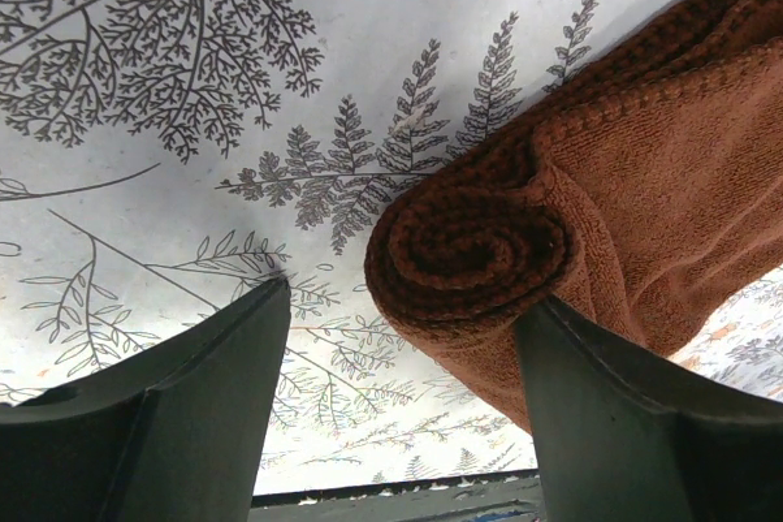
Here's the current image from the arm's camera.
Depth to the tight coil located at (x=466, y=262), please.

129 millimeters.

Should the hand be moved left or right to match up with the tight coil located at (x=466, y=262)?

Right.

